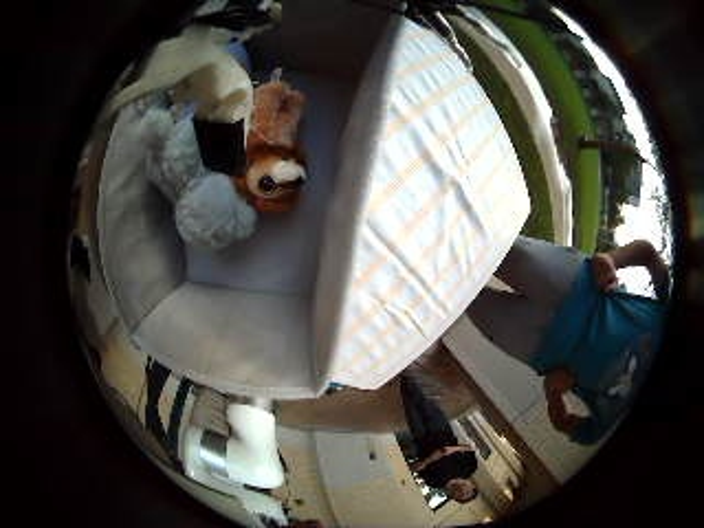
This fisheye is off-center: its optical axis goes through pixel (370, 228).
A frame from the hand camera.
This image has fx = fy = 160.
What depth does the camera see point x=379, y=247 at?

Around 10.0 inches

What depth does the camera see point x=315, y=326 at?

Around 5.6 inches

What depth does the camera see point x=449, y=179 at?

Around 10.1 inches

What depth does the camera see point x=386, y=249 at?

Around 10.1 inches

